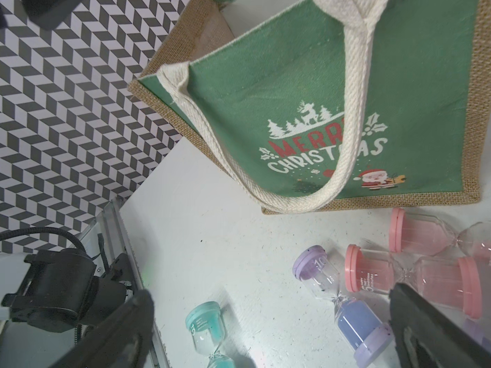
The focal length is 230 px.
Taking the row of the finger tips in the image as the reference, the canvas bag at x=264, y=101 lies above it.
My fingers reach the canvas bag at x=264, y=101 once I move 0.2 in right, 2.1 in up and 4.1 in forward.
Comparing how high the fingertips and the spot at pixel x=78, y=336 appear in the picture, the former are higher.
